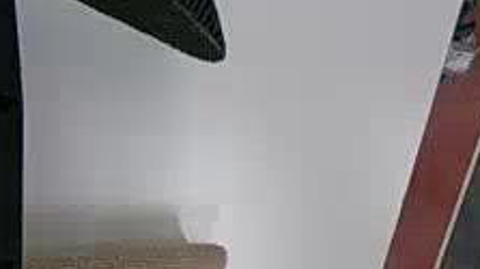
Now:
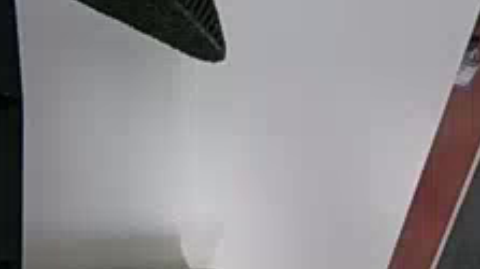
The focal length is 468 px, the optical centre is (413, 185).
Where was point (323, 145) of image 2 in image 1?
[317, 117]
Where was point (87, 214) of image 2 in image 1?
[83, 182]
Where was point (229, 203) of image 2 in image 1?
[225, 175]
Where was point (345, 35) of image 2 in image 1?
[332, 4]
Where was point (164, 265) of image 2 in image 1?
[163, 239]
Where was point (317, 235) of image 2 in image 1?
[316, 210]
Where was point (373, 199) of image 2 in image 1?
[371, 174]
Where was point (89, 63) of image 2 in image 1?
[75, 27]
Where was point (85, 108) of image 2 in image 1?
[73, 73]
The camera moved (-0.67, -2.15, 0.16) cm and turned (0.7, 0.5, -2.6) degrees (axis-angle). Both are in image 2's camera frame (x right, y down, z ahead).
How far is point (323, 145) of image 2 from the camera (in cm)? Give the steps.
Same point in image 1: (317, 117)
Lens distortion: small
Without the rotation = (317, 117) rotated by (-0.7, -0.5, 2.6) degrees = (316, 118)
Disparity in y = 118 − 145 = -27 px
Pixels from centre = 118 − 185 = -67 px
Depth = (focal length × move down − pixels from centre × move ahead) ÷ disparity = (468 × (-2.15) − (-67) × 0.16) ÷ (-27) = (-1006.2 − (-10.72)) ÷ (-27) = -995.48 ÷ (-27) = 36.9 cm
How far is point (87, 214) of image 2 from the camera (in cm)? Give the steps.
Same point in image 1: (83, 182)
Lens distortion: too large to triangulate
Estimated depth ≈ 24.0 cm
